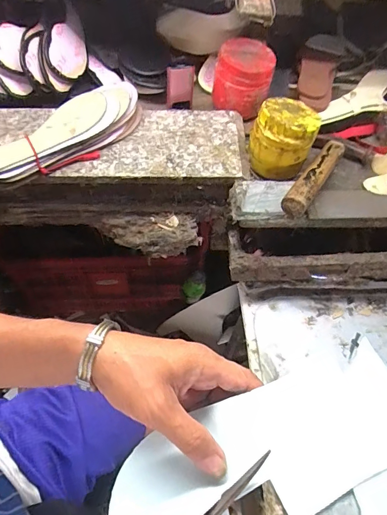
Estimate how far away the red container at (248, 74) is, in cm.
63.6
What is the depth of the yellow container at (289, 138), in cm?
58.6
